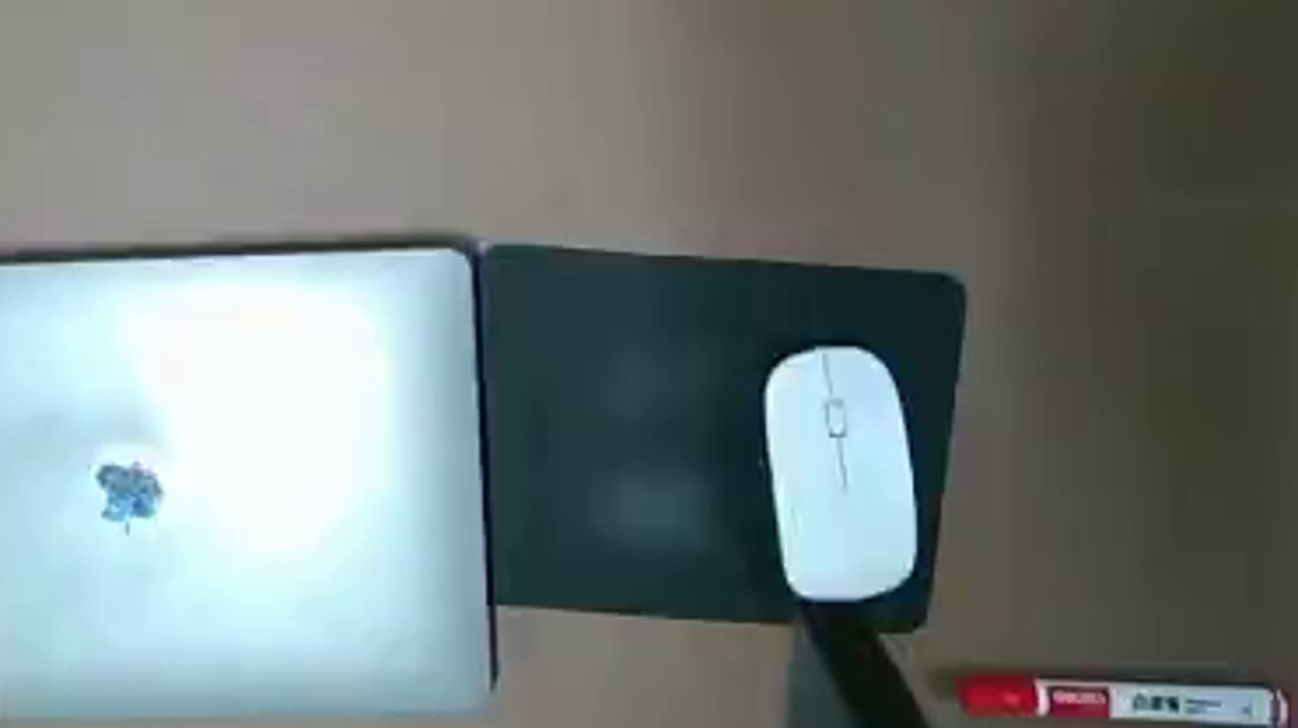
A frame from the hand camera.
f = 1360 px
- False or true: the laptop is not larger than the mouse in real life?
- False.
- Would lifting the laptop straight up in the picture leave it on the left side of the image?
- Yes.
- Suppose the laptop stays put and the mouse gets nudged away from it. Seen from the camera, does the mouse slide right or left?
- Right.
- Would the gripper need to open wider for the mouse than for the laptop?
- No.
